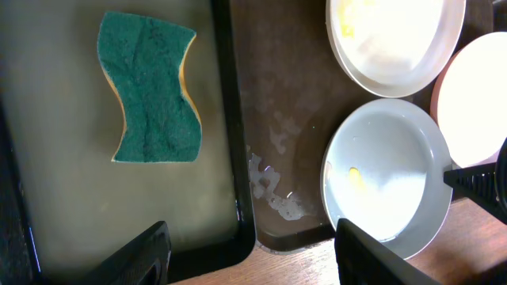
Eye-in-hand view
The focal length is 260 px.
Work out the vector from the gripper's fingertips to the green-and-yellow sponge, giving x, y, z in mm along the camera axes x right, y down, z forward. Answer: [-85, -111, 104]
